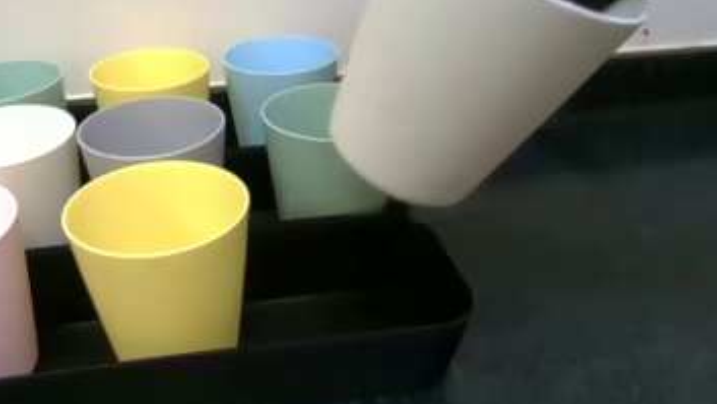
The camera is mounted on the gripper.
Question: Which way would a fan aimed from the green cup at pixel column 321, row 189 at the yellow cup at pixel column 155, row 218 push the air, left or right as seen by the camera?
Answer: left

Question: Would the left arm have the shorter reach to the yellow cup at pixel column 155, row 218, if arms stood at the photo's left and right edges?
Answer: yes

